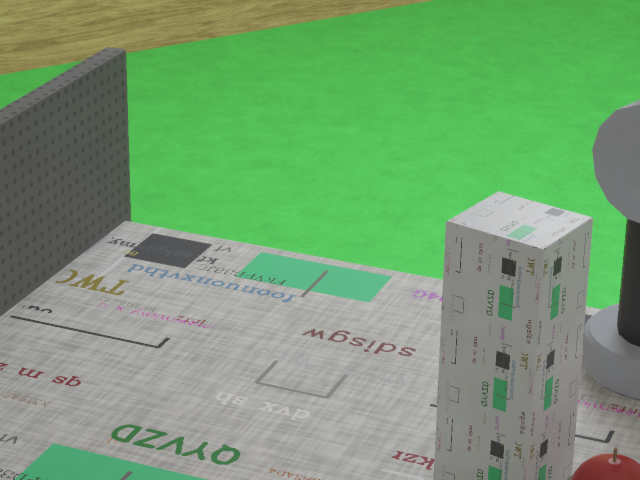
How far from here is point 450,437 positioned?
4.282 feet

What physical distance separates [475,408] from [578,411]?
0.17 m

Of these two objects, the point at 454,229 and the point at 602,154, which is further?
the point at 602,154

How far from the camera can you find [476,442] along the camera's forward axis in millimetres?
1292

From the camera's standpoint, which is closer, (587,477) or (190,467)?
(587,477)

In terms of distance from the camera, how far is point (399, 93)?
13.945 feet

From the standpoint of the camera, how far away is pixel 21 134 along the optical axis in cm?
154.6

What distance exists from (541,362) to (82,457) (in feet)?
1.17

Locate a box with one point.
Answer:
(511, 340)

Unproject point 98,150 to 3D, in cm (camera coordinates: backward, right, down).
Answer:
(-168.2, -20.6, -8.3)

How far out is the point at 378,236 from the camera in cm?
349.0

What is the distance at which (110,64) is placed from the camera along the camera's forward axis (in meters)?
1.68

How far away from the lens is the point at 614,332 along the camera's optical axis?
1477 mm

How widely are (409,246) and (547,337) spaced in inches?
86.90

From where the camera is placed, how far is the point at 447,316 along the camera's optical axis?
1270 mm

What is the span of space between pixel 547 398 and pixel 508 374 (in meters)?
0.04

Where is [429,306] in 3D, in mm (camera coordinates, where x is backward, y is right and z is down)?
(-1596, 97, 59)

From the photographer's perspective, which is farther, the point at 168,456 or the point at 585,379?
the point at 585,379
